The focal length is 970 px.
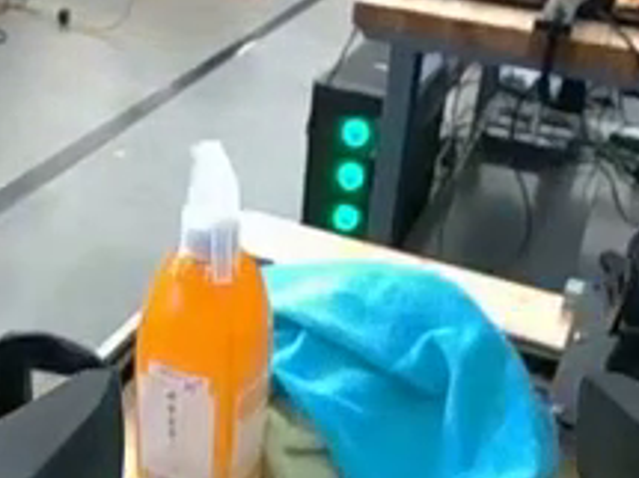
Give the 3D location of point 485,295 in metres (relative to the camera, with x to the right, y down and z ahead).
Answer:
(0.150, 0.052, 0.884)

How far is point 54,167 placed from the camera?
303.4cm

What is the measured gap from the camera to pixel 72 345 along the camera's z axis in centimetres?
70.7

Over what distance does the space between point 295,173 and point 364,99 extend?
0.882 metres

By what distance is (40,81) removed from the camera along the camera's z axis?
3654mm

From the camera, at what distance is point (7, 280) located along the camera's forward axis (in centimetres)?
244.6

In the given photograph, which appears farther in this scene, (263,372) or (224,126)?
(224,126)

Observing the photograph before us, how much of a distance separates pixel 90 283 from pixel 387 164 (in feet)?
2.824

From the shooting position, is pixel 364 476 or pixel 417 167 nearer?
pixel 364 476

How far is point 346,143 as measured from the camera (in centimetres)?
234.8

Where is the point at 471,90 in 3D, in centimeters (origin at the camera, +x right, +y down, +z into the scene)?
(41.9, -41.3, 271.6)

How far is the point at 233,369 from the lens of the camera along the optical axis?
55.3cm

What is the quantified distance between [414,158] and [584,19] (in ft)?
1.943

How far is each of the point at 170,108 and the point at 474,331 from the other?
9.730 feet

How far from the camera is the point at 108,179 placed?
9.770ft

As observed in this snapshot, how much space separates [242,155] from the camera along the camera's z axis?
3201mm

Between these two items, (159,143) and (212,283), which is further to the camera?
(159,143)

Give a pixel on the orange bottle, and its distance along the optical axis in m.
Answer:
(203,348), 0.544 m
